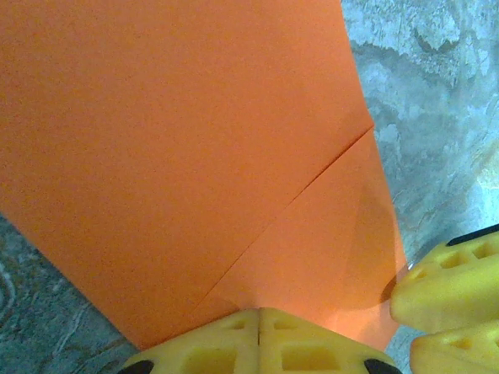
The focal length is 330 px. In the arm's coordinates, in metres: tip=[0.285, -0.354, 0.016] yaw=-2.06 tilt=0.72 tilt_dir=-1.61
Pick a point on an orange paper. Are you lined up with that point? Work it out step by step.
Orange paper: pixel (179, 149)
Spot straight below the gripper: (252, 324)
Offset right in the image ~ -0.022 m
Offset up in the image ~ 0.050 m
Image right, in the arm's axes = (cos(yaw), sin(yaw)) = (cos(-2.06), sin(-2.06)) = (-0.470, -0.883)
Image up, in the arm's axes = (-sin(yaw), cos(yaw)) = (0.883, -0.470)
Move = offset right * image right + offset up * image up = -0.022 * (-0.470, -0.883) + 0.050 * (0.883, -0.470) = (0.054, -0.004) m
Target = tip + move = (0.285, -0.354) + (0.054, -0.004) = (0.339, -0.358) m
Length of the move = sqrt(0.054**2 + (-0.004)**2) = 0.054 m
Lined up (within 0.02 m)? 0.054 >= 0.02, so no
